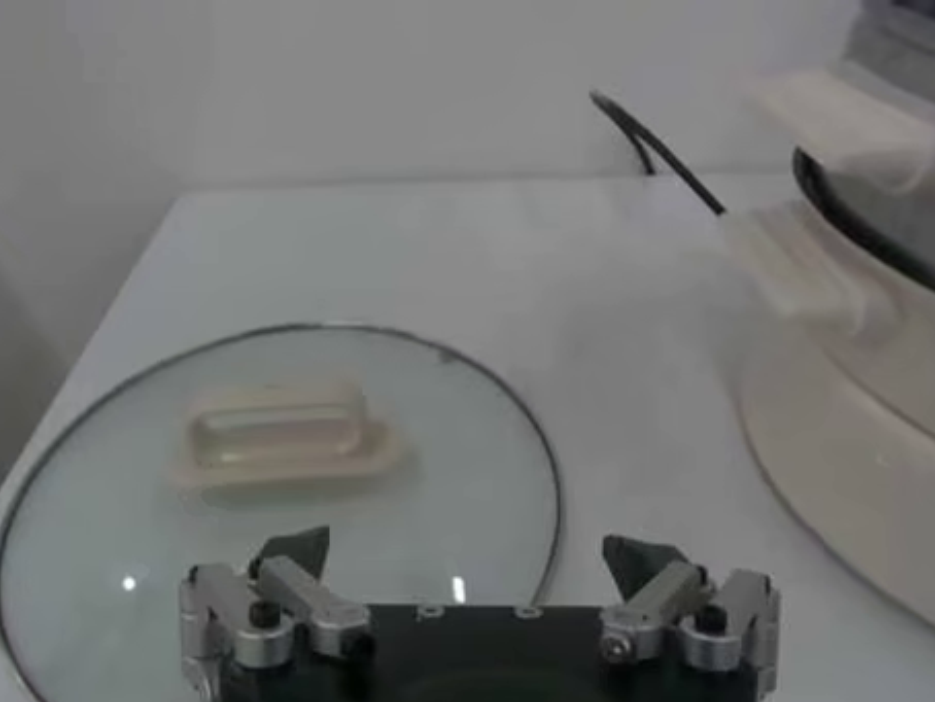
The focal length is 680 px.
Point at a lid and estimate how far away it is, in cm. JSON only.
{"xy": [443, 519], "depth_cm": 33.6}
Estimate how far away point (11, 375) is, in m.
0.748
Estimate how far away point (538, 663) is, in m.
0.143
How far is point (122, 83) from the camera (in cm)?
56.7
